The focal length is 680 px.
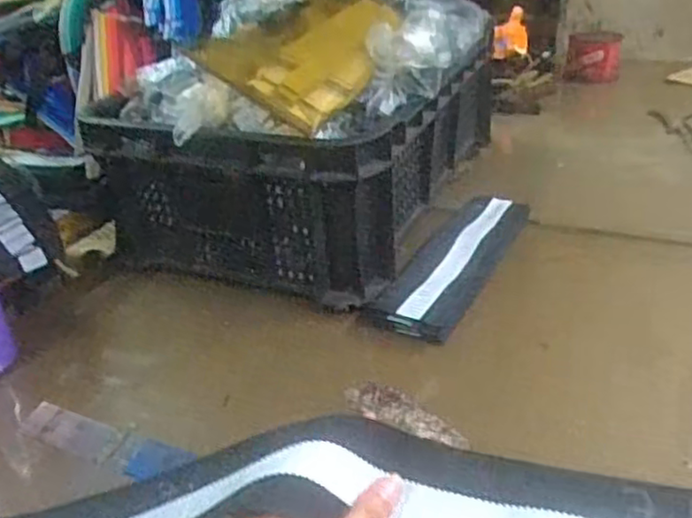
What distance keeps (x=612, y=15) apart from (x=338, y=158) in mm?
1286

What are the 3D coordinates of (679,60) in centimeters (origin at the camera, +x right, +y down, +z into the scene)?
(77.0, -45.9, 157.2)

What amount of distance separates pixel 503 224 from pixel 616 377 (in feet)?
0.885

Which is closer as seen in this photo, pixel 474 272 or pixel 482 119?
pixel 474 272

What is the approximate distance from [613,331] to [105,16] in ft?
2.255

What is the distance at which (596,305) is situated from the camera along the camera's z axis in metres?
0.699

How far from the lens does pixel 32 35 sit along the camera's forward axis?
85.3 cm

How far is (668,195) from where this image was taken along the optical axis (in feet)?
2.956

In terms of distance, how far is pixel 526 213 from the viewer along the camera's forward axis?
0.865 metres

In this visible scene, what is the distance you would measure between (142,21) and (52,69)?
134 millimetres

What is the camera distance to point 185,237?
2.565 ft

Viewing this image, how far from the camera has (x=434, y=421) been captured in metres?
0.464

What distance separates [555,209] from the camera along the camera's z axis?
2.888 ft

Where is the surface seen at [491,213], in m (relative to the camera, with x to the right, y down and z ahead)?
(0.181, -0.057, 0.844)

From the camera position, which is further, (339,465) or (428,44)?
(428,44)

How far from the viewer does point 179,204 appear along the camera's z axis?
772 mm

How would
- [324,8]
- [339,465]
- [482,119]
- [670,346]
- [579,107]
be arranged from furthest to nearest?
[579,107], [482,119], [324,8], [670,346], [339,465]

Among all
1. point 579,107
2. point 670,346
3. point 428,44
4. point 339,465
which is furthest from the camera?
point 579,107

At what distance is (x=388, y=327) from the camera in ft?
2.253

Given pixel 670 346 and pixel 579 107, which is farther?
pixel 579 107

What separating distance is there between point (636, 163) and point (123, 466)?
0.823 metres

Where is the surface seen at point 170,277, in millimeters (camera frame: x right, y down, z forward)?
(-204, 21, 789)

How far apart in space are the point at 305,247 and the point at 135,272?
225mm
